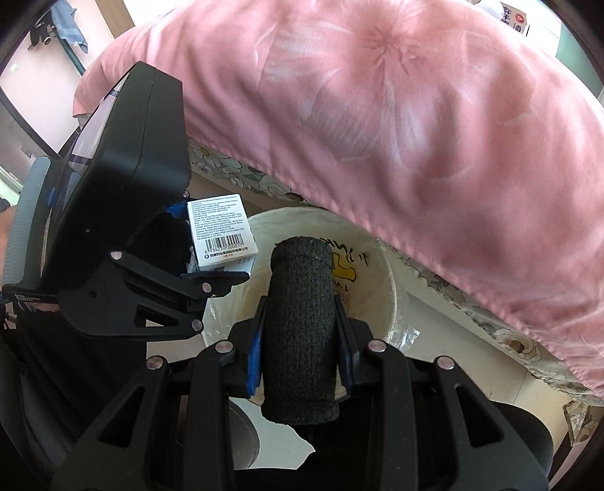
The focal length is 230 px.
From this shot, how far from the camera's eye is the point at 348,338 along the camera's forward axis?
8.2 centimetres

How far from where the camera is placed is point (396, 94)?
0.085 meters

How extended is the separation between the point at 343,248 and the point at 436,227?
0.226 metres

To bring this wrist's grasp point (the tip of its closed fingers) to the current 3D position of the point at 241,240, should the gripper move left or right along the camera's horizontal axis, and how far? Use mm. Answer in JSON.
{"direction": "left", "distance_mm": 42}

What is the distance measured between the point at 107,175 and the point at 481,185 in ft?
0.475

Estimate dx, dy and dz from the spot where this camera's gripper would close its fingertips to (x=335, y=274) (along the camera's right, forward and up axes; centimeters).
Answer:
(6.8, 31.1, -1.5)

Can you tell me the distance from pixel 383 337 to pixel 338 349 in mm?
172

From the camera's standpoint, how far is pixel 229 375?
0.213 ft

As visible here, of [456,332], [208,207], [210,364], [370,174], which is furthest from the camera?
[456,332]

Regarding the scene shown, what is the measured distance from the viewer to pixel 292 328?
0.286 ft

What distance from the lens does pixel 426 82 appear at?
7.4 centimetres

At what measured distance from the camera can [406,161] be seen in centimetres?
10.8

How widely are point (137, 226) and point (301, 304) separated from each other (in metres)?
0.068

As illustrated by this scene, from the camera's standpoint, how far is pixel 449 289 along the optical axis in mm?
220

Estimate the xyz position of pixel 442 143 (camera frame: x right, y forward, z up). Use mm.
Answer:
(69, 88, 51)

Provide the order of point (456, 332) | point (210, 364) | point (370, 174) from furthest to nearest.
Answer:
point (456, 332) > point (370, 174) > point (210, 364)

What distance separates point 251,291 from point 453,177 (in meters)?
0.364

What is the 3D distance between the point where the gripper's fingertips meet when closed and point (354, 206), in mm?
83

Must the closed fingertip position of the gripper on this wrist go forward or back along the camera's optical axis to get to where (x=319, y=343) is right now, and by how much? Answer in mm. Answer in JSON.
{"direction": "back", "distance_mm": 45}

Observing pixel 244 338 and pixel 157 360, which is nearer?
pixel 157 360

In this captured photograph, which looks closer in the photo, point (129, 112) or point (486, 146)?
point (129, 112)

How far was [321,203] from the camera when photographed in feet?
0.574

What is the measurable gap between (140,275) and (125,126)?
0.086 meters

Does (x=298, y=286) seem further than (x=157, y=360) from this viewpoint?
Yes

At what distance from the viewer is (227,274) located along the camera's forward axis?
0.160 metres

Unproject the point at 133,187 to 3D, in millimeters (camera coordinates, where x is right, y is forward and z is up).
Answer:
(-42, 47, 15)

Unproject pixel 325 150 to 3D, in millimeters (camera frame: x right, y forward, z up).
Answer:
(16, 134, 60)
